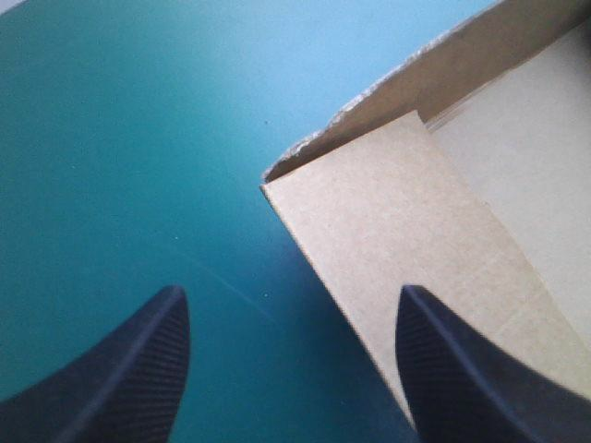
pixel (x=397, y=47) depth value: 31.4 cm
pixel (x=231, y=365) range from camera: 29.9 cm
depth gap pixel (x=117, y=173) vs pixel (x=567, y=136): 4.4 cm
distance from camera to pixel (x=76, y=409): 6.5 cm
camera-to-pixel (x=244, y=373) distance: 29.7 cm
camera-to-pixel (x=152, y=294) distance: 31.4 cm
Distance (pixel (x=117, y=173), pixel (x=244, y=373)): 16.5 cm
spatial distance pixel (x=567, y=136) to pixel (x=152, y=294): 28.8 cm
